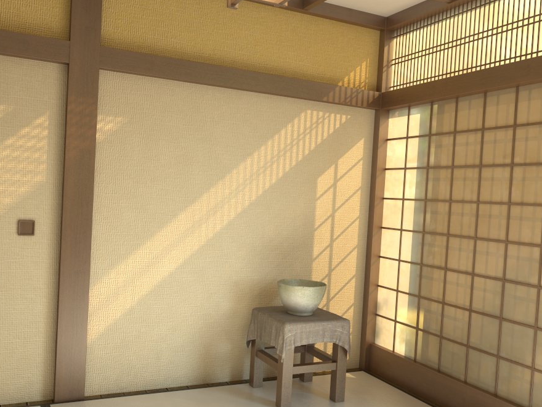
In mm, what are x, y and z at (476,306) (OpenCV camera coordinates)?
(1406, 703, 3759)

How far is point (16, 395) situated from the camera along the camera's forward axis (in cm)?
351

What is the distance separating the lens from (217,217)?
4100 mm

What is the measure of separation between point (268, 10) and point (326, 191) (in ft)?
4.89

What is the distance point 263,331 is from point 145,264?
96 cm

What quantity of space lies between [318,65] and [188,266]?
1.91m

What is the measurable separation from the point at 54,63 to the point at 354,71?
237 cm

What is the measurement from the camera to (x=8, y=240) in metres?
3.46

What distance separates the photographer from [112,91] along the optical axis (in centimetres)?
372

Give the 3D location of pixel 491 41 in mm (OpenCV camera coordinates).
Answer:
(1492, -1099, 3763)

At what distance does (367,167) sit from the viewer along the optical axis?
4.70 meters

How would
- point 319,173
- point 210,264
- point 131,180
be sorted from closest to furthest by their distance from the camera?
point 131,180 → point 210,264 → point 319,173

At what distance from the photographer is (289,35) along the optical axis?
4.32 m

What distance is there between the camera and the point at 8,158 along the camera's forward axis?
3.45m

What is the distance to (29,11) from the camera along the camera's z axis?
3.47 metres

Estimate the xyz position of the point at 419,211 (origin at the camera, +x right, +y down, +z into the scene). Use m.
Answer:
(1.16, 0.07, 4.31)

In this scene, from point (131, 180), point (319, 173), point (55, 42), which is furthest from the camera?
point (319, 173)

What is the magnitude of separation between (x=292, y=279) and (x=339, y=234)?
56 centimetres

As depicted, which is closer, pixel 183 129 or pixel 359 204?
pixel 183 129

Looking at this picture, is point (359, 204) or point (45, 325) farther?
point (359, 204)

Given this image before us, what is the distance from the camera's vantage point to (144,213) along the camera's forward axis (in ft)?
12.6

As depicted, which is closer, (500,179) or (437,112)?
(500,179)

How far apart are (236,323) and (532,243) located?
215cm
